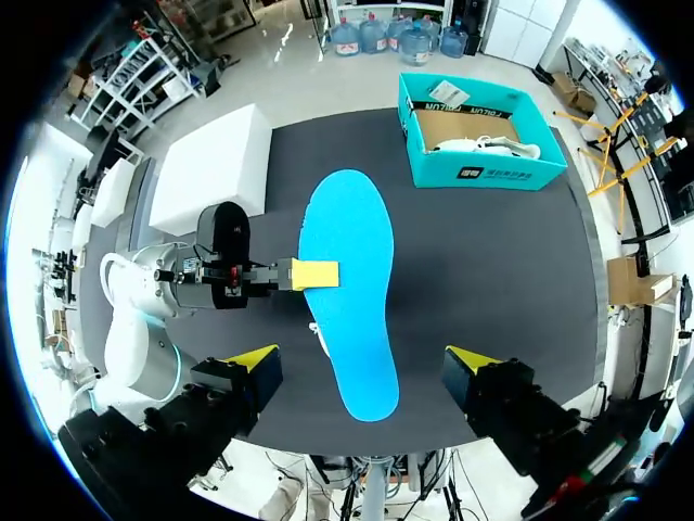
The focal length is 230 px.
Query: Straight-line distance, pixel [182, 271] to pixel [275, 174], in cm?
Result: 47.9 cm.
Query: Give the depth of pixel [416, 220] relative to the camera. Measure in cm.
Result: 52.4 cm.
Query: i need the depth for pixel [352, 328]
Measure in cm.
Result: 19.7 cm.
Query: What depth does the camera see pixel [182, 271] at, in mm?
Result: 183 mm.
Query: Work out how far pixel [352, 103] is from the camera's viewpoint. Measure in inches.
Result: 25.0 in.
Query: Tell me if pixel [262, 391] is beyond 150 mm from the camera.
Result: No.
